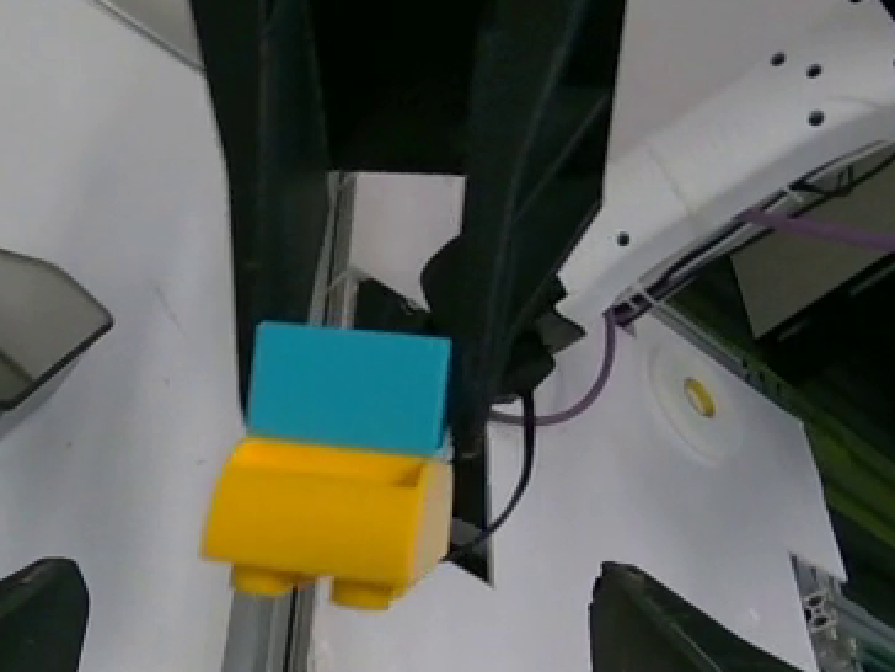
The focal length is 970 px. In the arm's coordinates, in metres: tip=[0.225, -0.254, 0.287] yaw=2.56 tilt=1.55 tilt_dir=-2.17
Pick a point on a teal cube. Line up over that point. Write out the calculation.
Teal cube: pixel (340, 387)
Where the gripper would land: (314, 589)
Gap right in the picture ≈ -0.004 m
Gap up in the picture ≈ 0.030 m
Picture right, in the arm's axes = (cos(yaw), sin(yaw)) = (cos(2.56), sin(2.56)) = (-0.836, 0.549)
Picture up, in the arm's axes = (-sin(yaw), cos(yaw)) = (-0.549, -0.836)
Move = gap right × picture right + gap up × picture up = -0.004 × (-0.836, 0.549) + 0.030 × (-0.549, -0.836) = (-0.013, -0.027) m
Goal = tip + move = (0.225, -0.254) + (-0.013, -0.027) = (0.212, -0.281) m
Distance to move = √((-0.013)² + (-0.027)²) = 0.030 m
Lined up before the move (within 0.02 m)? 0.030 ≥ 0.02, so no
